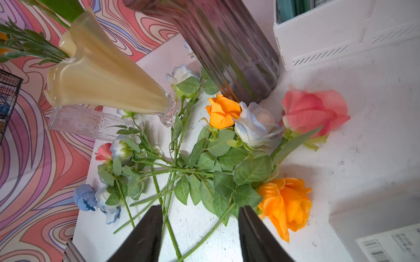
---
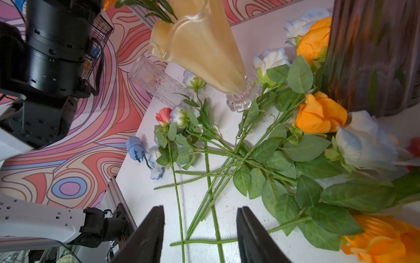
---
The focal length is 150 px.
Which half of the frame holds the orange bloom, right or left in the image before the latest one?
Right.
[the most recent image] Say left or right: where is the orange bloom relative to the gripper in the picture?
Right.
